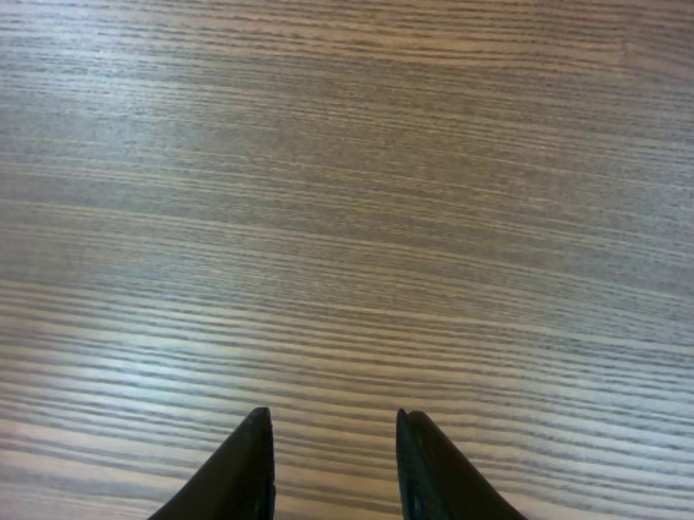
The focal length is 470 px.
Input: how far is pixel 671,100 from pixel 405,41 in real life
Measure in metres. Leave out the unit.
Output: 0.118
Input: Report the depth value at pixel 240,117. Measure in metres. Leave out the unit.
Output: 0.222
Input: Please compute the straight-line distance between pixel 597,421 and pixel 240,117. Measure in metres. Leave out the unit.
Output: 0.240
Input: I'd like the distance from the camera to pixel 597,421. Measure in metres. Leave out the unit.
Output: 0.247
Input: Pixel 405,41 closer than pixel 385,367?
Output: yes
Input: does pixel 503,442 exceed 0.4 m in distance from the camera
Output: no
